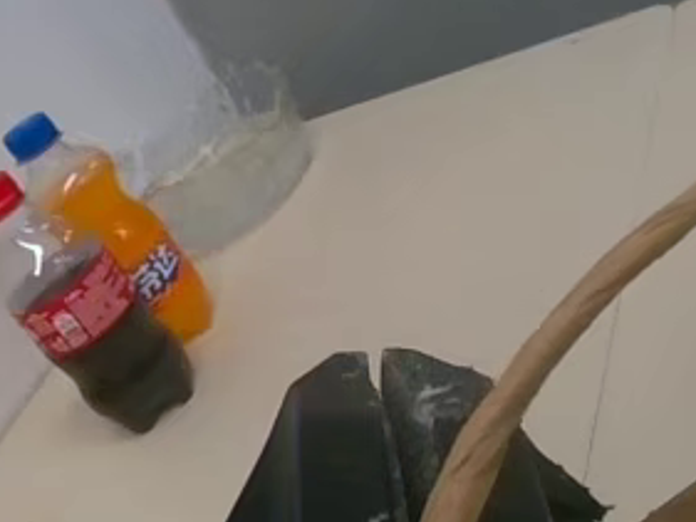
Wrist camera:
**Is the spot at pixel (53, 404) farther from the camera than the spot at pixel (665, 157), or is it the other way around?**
The spot at pixel (53, 404).

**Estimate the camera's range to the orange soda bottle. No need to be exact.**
Roughly 540 millimetres.

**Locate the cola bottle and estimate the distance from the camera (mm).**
(82, 315), 483 millimetres

